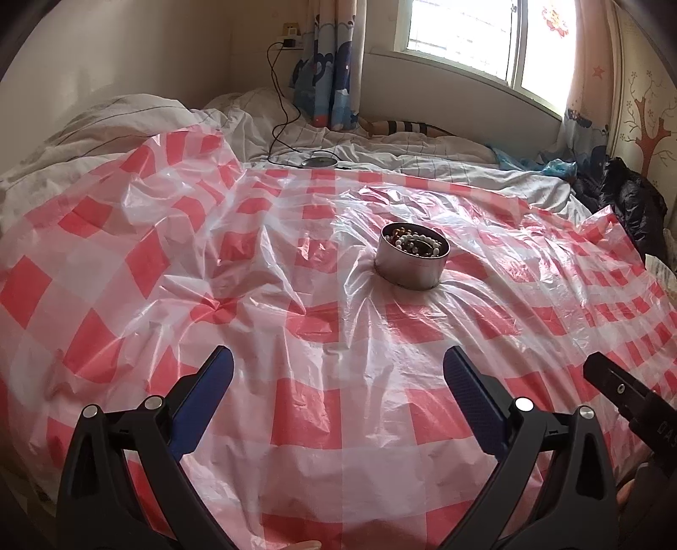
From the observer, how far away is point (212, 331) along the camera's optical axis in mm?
231

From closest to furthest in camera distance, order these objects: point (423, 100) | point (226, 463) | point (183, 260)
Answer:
point (226, 463) < point (183, 260) < point (423, 100)

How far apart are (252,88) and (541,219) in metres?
1.188

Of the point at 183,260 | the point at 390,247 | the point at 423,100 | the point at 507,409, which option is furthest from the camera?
the point at 423,100

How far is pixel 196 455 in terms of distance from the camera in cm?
13.3

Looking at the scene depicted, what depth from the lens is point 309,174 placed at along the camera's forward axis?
22.79 inches

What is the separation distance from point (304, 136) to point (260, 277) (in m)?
0.678

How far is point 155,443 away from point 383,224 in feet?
1.406

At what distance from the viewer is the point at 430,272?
0.309 meters

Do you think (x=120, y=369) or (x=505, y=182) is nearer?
(x=120, y=369)

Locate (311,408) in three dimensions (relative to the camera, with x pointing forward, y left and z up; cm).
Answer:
(17.7, 1.8, -9.9)

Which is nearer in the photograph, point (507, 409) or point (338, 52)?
point (507, 409)

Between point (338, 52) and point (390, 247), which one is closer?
point (390, 247)

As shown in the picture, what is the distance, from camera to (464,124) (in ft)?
3.156

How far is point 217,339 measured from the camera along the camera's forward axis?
0.733ft

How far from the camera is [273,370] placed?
203mm

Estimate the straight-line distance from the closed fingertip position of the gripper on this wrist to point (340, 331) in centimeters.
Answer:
12.8

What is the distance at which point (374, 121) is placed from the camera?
0.976 m

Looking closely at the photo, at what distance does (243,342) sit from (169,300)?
0.097 metres

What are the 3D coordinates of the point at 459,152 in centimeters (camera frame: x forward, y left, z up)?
(88.7, -50.3, 49.8)

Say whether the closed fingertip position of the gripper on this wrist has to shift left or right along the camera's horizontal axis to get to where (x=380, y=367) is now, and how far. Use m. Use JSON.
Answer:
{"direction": "right", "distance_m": 0.040}

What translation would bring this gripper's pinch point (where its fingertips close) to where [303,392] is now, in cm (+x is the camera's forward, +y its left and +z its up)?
(5.8, 2.5, -5.6)

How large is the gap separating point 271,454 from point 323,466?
0.036 meters

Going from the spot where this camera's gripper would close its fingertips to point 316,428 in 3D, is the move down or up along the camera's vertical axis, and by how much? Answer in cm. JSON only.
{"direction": "down", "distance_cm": 7.4}

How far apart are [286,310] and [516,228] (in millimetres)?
571

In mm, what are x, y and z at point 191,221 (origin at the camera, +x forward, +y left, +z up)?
(282, 177, 67)

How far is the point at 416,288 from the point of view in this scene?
1.049 ft
